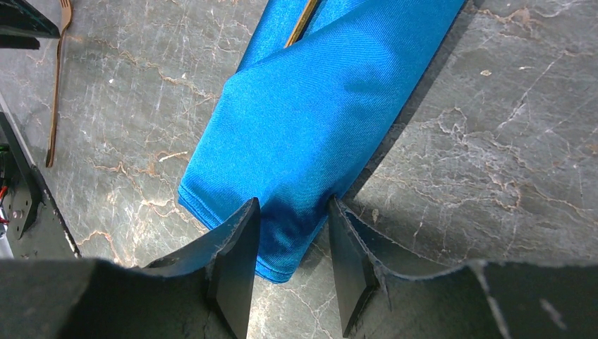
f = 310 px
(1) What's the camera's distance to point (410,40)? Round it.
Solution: 12 cm.
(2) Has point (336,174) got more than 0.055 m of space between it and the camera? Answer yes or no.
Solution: Yes.
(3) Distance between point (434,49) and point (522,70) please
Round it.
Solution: 3 cm.
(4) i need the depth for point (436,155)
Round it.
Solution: 13 cm.
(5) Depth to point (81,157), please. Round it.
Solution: 30 cm.
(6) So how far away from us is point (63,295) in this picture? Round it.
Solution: 3 cm.
